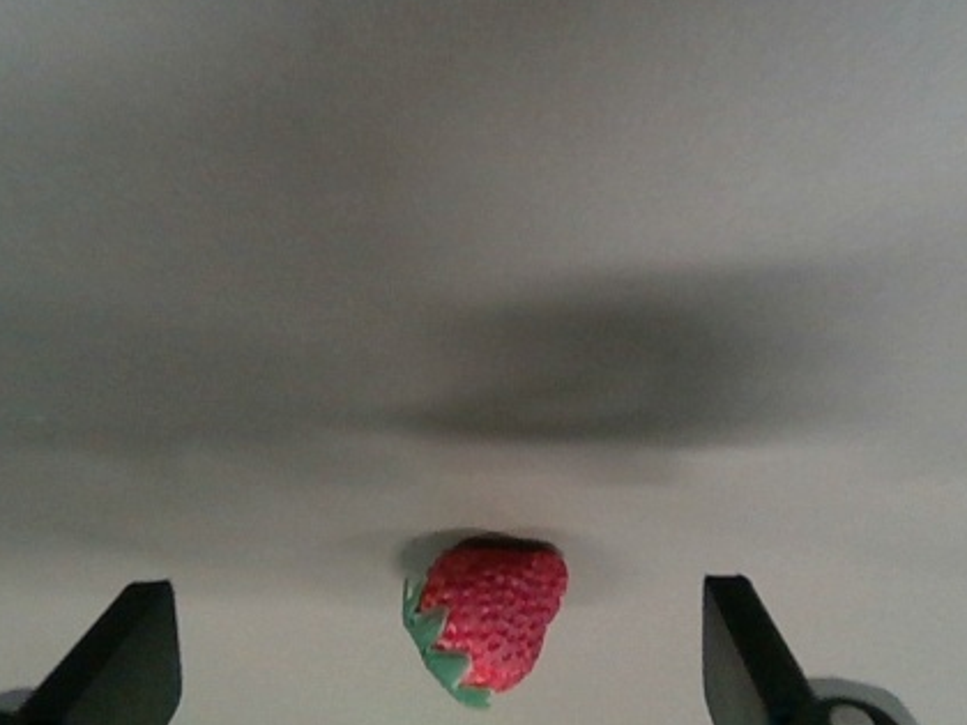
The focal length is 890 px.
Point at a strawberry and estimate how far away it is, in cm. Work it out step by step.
Location: (477, 615)
Edges: (426, 662), (558, 554)
Apparent size = sqrt((558 - 426)**2 + (662 - 554)**2) = 171 px
Actual size ~ 3.8 cm
Distance = focal length * actual size / apparent size = 890 * 3.8 / 171 = 19.8 cm
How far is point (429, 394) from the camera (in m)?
0.182
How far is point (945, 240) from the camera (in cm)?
15.4
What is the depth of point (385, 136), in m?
0.147
